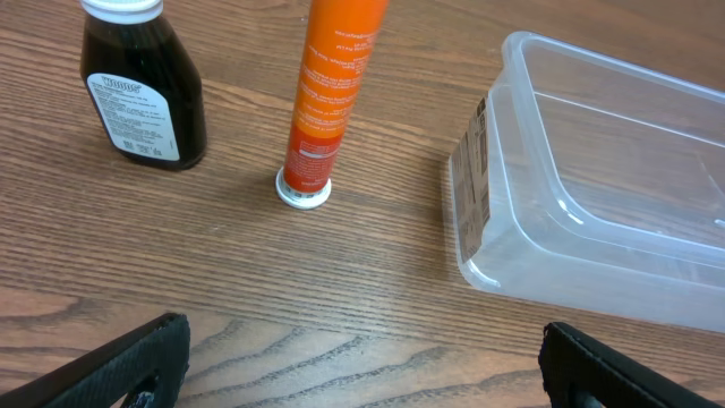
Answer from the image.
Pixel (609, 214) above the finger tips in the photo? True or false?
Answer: True.
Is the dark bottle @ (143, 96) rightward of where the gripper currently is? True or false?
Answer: False.
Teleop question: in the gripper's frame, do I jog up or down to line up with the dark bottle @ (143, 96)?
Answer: Up.
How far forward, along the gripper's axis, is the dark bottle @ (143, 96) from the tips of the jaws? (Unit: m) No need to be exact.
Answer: 0.10 m.
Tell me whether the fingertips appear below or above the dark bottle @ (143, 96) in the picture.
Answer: Below.
